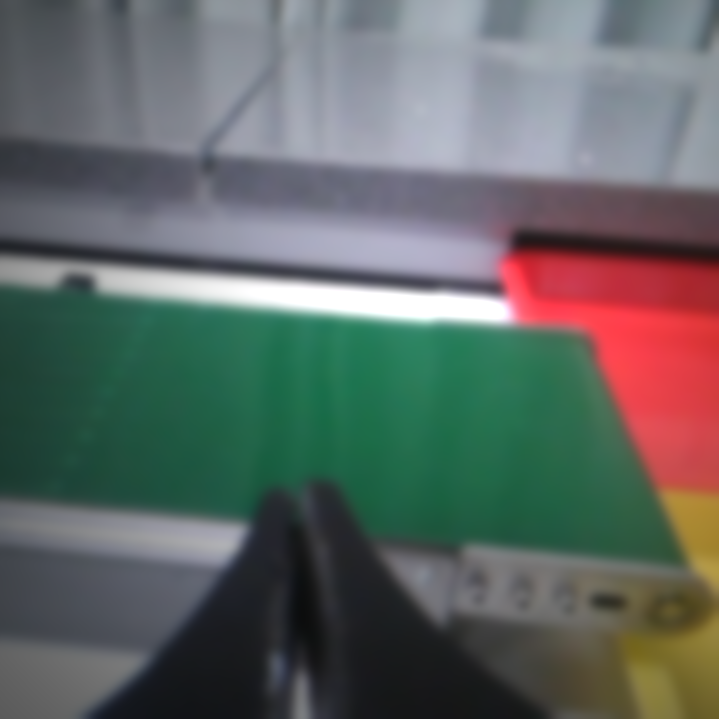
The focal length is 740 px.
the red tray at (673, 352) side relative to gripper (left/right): Right.
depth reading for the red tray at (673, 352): 0.486 metres.
